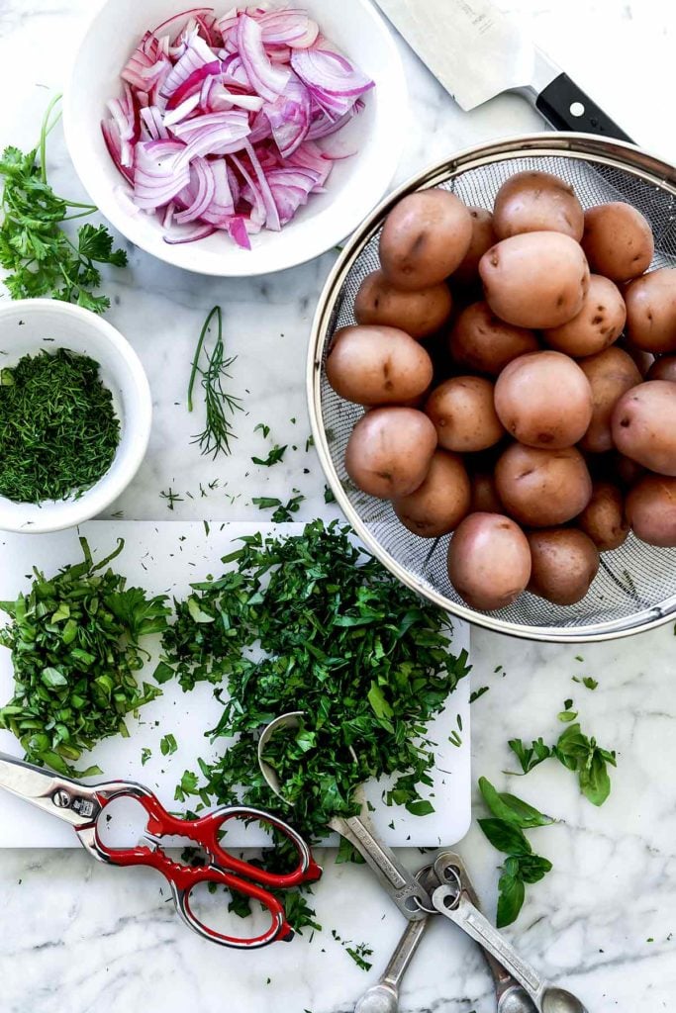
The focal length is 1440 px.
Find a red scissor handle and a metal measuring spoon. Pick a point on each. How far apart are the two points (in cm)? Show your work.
Red scissor handle: at (216, 866), depth ~ 71.5 cm
Metal measuring spoon: at (357, 836), depth ~ 71.5 cm
Difference in the image plane ~ 7.2 cm
Depth difference = 71.5 - 71.5 = 0.0 cm
Straight-line distance = sqrt(difference in the image plane**2 + depth difference**2) = sqrt(7.2**2 + 0.0**2) = 7.2 cm
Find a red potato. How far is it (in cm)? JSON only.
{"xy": [377, 366], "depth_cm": 61.8}
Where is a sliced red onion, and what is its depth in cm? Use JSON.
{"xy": [264, 191], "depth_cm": 70.3}
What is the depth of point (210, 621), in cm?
72.9
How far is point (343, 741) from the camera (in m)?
0.699
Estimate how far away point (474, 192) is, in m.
0.681
